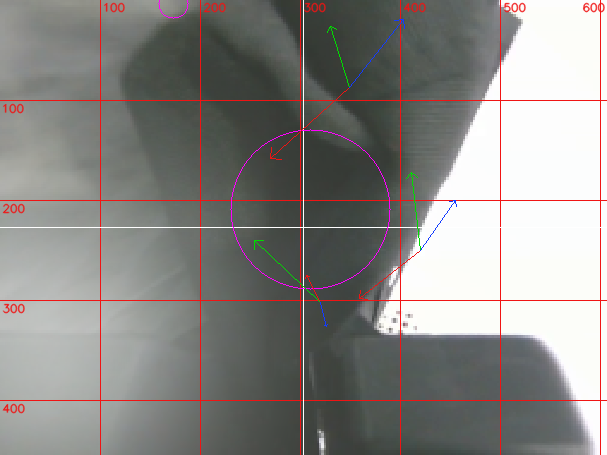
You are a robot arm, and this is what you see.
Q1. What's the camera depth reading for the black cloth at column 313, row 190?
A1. 0.08m.

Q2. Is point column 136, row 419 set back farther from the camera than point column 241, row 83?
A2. No.

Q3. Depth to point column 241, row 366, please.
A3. 0.06m.

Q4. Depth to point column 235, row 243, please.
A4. 0.07m.

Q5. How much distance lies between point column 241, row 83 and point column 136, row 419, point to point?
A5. 0.05m.

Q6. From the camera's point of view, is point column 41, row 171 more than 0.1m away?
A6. No.

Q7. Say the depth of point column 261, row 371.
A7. 0.07m.

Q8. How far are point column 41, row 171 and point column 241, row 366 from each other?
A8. 0.05m.

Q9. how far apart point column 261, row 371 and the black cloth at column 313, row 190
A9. 0.04m.

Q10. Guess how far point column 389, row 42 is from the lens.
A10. 0.06m.

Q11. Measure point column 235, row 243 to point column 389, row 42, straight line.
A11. 0.04m.

